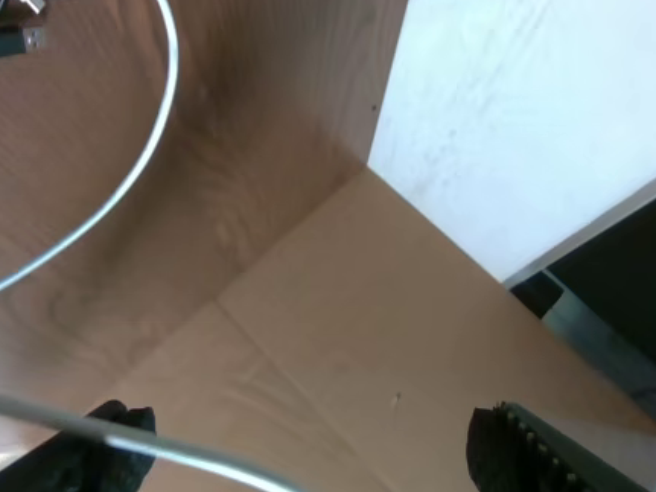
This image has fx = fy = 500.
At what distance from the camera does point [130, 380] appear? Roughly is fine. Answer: 34 inches
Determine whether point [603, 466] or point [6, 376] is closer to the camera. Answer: Point [603, 466]
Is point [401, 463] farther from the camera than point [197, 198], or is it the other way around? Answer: Point [401, 463]
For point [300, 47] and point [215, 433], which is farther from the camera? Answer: Point [215, 433]
